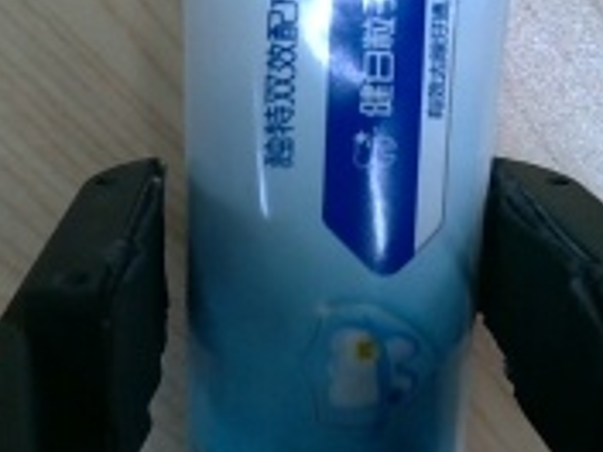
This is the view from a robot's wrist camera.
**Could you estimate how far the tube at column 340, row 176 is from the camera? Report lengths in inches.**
~2.9 in

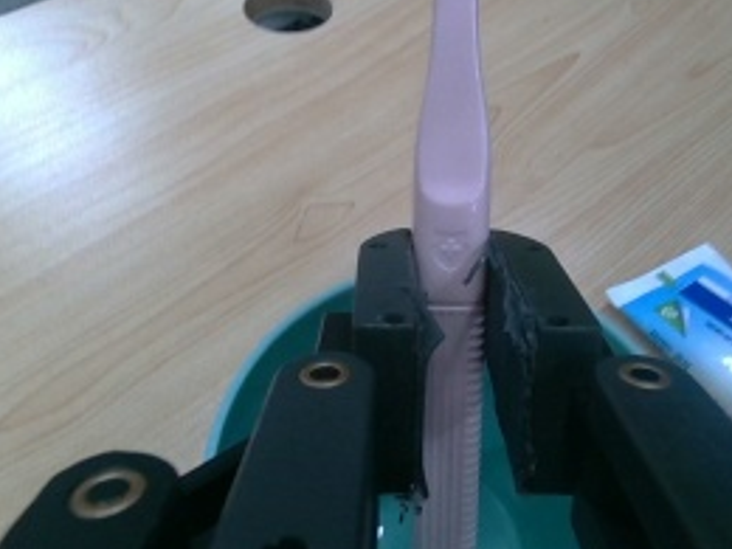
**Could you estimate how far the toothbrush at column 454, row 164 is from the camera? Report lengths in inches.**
~3.6 in

